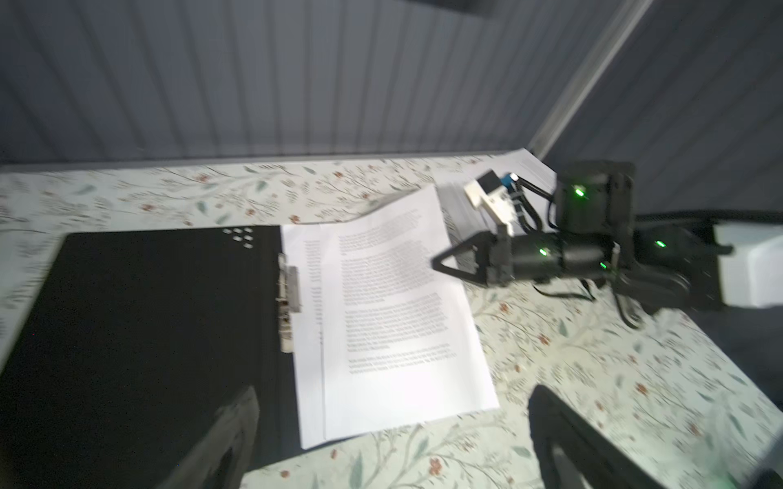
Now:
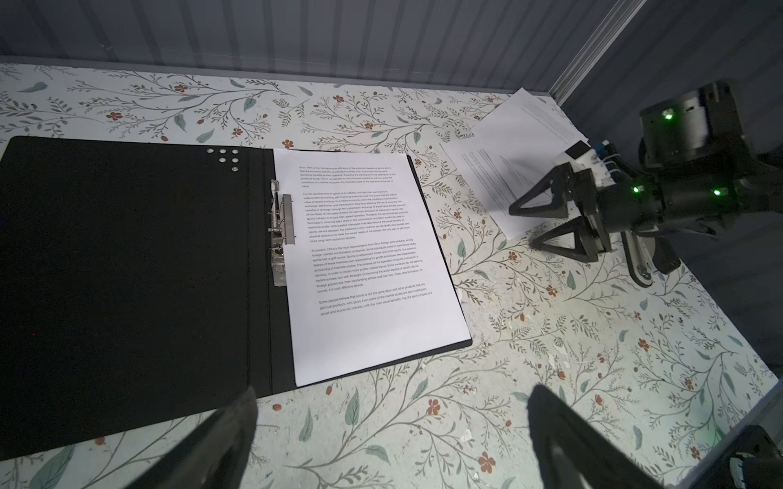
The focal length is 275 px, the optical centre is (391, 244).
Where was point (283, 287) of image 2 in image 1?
[290, 354]
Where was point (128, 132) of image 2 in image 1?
[158, 220]
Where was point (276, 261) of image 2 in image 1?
[284, 329]
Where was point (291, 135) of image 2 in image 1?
[297, 211]
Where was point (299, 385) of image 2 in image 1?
[304, 449]
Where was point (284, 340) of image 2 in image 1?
[291, 406]
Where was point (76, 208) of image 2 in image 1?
[112, 292]
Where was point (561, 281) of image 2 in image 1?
[553, 329]
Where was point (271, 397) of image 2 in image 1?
[280, 463]
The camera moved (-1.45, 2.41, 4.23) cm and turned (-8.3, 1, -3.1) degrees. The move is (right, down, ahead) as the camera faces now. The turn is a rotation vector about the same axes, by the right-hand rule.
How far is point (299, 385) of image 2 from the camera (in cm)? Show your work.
Match in image 1: (304, 449)
Lens distortion: small, but non-square pixels can throw off triangulation
Estimated depth ≈ 27.2 cm
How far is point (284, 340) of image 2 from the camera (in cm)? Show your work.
Match in image 1: (291, 406)
Lens distortion: small, but non-square pixels can throw off triangulation
Estimated depth ≈ 28.8 cm
